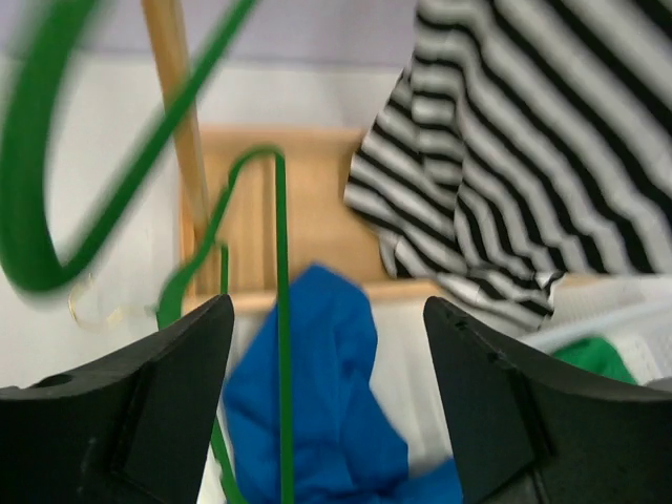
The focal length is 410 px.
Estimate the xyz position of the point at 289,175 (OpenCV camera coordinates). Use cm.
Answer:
(-6.6, -10.9, 56.1)

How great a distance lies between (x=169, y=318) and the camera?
0.417m

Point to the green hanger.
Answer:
(281, 316)

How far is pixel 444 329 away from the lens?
0.129 m

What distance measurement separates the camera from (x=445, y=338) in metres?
0.129

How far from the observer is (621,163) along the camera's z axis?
33.7cm

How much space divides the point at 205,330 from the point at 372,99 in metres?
0.602

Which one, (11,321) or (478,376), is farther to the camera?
(11,321)

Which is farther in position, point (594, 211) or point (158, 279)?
point (158, 279)

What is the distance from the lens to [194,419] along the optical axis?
0.360 feet

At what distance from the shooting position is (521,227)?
1.453 feet

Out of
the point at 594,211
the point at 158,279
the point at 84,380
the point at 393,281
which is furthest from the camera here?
the point at 393,281

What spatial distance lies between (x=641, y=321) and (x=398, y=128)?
0.386m

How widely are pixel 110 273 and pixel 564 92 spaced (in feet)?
1.635

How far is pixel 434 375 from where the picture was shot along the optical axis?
0.510 meters

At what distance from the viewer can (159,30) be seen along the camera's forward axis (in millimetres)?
229

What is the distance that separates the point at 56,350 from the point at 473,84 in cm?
51.5

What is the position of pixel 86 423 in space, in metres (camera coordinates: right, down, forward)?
(-0.039, 0.026, 0.062)
